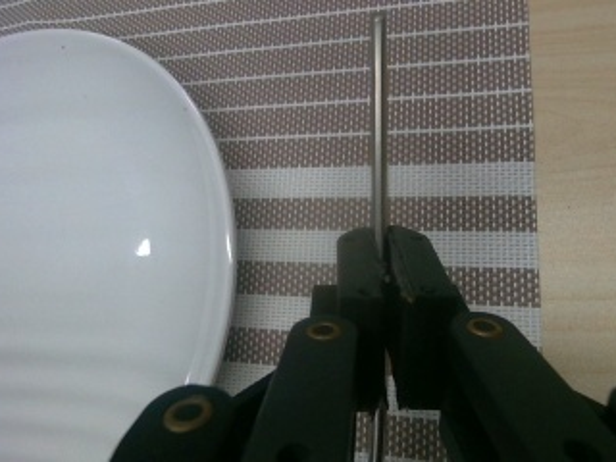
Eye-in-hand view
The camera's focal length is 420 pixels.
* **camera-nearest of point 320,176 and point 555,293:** point 555,293
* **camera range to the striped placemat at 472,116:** 13.5 centimetres
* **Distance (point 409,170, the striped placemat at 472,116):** 2.8 centimetres
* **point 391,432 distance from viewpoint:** 10.6 centimetres
